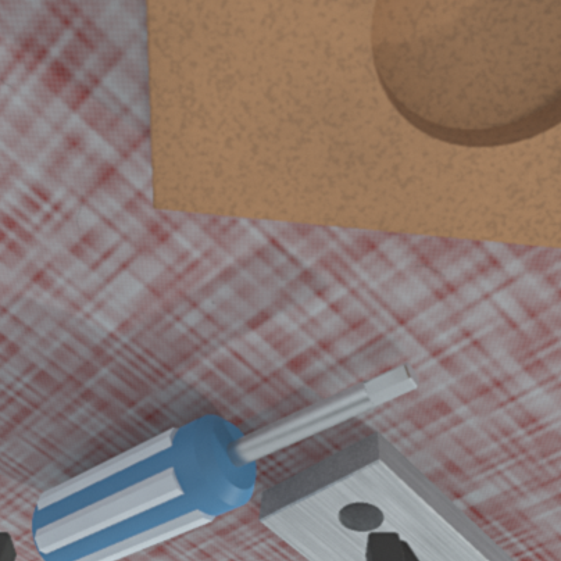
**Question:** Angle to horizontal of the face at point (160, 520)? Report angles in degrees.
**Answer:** 6

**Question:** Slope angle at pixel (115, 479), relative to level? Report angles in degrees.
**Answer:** 69

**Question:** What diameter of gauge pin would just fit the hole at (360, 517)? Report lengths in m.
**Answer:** 0.012

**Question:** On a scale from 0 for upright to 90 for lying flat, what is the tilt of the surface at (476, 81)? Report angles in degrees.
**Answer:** 90

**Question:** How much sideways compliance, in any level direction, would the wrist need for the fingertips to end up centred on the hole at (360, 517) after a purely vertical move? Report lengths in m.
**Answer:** 0.049

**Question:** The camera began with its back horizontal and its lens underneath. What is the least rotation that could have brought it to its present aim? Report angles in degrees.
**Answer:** 32

